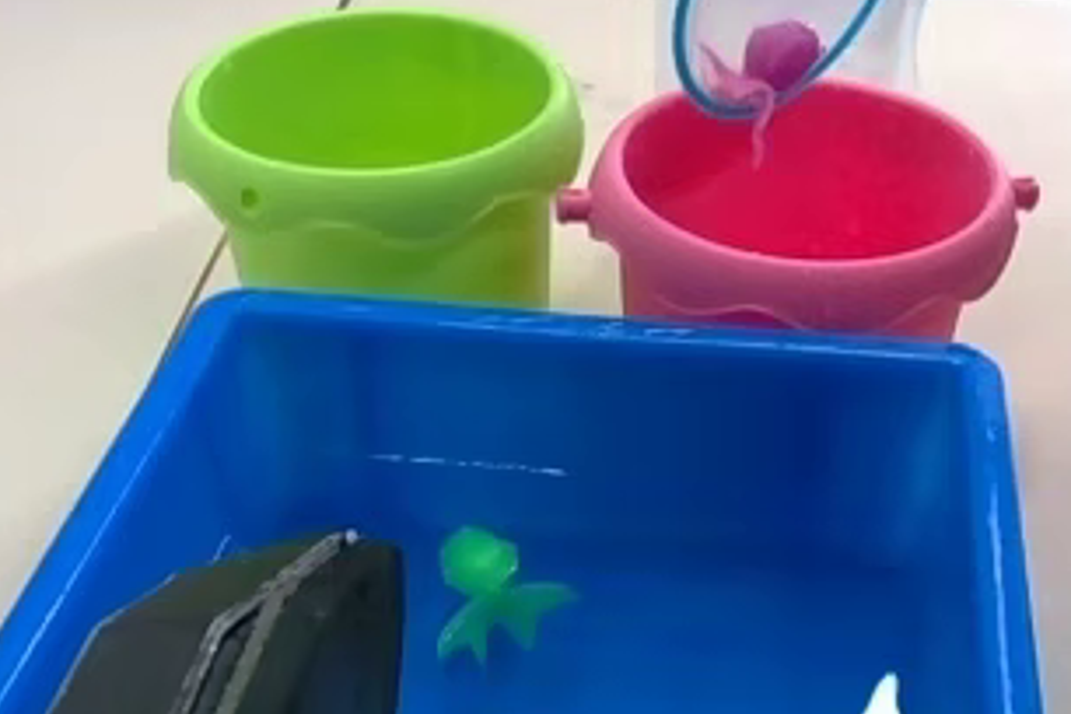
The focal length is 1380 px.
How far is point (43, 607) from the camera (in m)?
0.252
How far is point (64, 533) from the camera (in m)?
0.267
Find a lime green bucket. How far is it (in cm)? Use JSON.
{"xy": [393, 127], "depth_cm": 44.0}
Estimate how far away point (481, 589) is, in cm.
34.3
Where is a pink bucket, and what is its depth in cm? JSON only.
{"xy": [876, 215], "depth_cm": 41.5}
